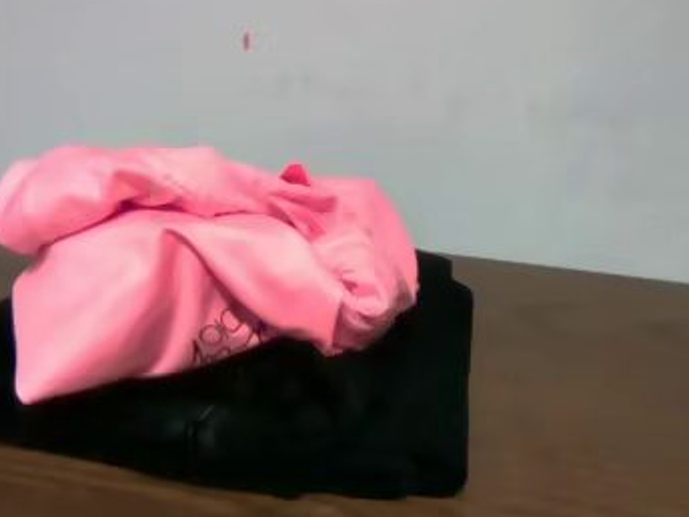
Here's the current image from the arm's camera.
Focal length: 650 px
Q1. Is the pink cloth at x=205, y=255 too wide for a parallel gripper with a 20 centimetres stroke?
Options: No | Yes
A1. No

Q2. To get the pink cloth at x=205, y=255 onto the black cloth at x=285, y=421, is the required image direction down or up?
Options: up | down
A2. down

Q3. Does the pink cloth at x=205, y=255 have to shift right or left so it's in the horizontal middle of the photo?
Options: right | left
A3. right

